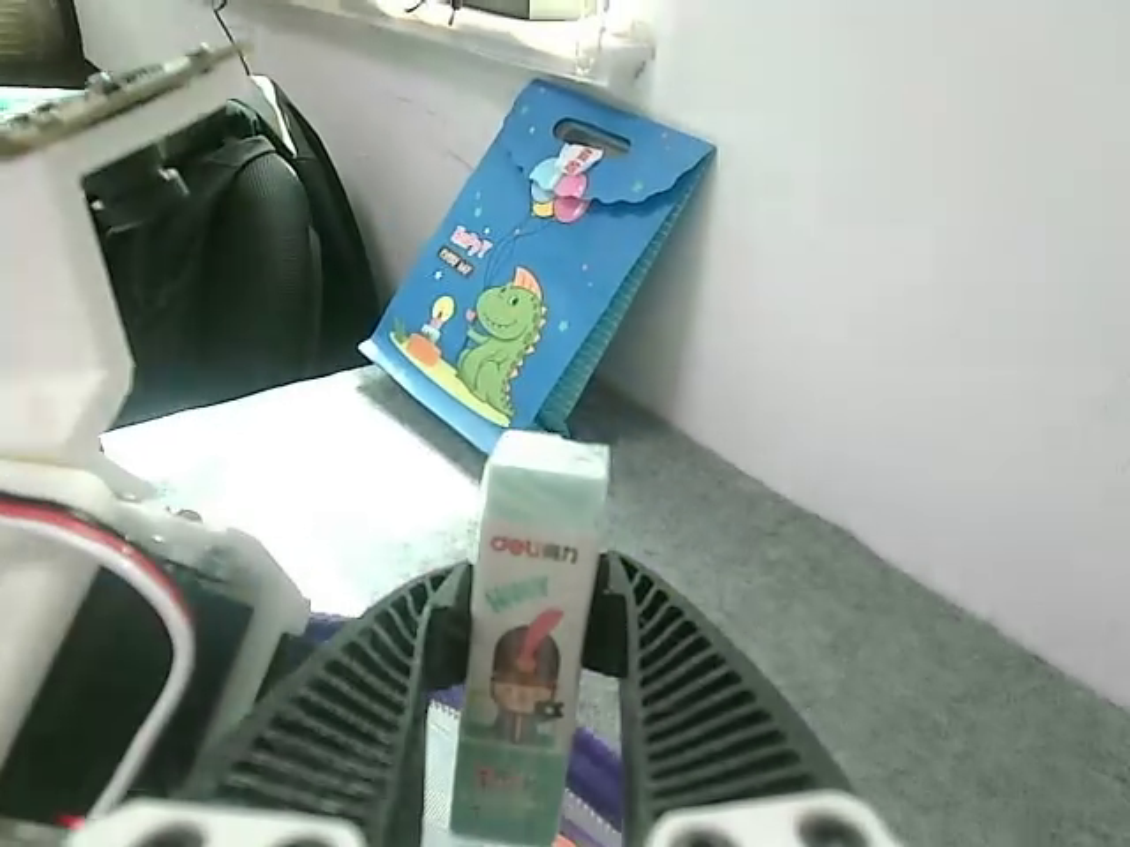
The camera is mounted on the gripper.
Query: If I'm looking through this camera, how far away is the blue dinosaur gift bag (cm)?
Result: 62.4 centimeters.
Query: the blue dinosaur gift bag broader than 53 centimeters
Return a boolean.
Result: False
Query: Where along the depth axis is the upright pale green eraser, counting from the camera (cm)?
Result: 12.1 centimeters.
